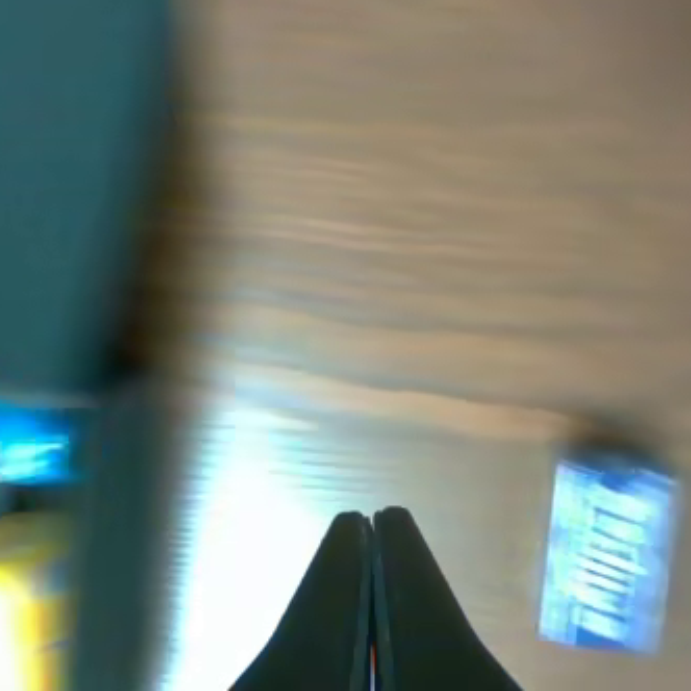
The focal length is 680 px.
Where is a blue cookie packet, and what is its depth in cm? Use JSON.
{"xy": [615, 492], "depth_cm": 26.8}
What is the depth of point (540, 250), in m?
0.273
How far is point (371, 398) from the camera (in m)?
0.286
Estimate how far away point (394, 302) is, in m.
0.280
